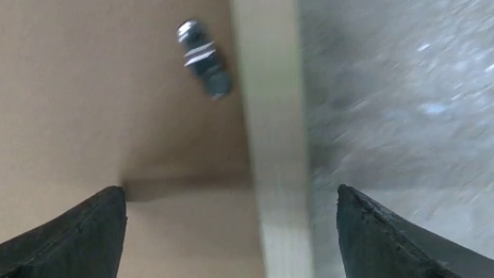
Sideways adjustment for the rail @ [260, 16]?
right: 0.4 inches
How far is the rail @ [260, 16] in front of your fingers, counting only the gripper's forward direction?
1.0 inches
